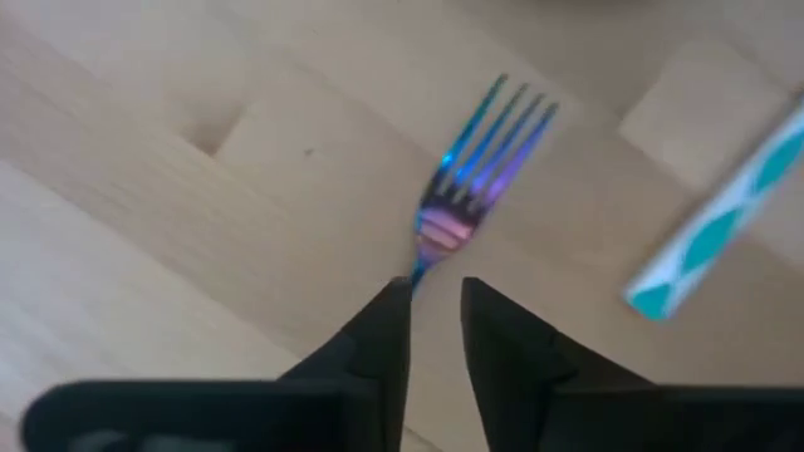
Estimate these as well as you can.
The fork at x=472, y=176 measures twenty-two millimetres across.
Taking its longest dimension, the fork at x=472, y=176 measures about seventy millimetres.
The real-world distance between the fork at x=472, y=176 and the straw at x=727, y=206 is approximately eighty-six millimetres.
